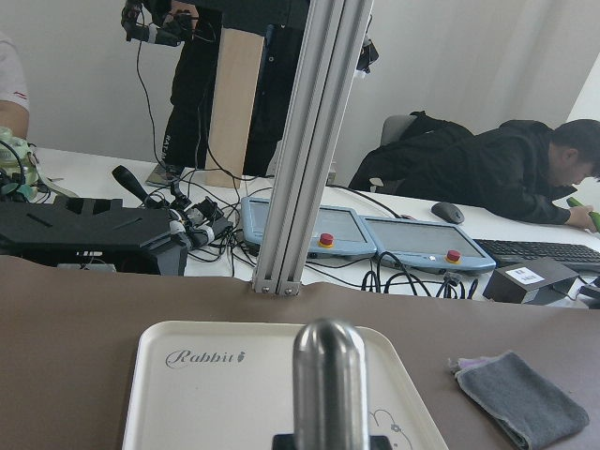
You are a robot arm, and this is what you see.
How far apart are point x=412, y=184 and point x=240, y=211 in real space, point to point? Close to 103.1 cm.
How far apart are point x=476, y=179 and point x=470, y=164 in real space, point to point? Close to 7.5 cm.
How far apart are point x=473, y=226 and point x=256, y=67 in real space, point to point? Close to 80.1 cm.
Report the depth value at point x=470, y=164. Roughly 163.5 cm.
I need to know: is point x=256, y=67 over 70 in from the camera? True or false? False.
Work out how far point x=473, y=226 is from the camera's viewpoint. 134.6 cm.
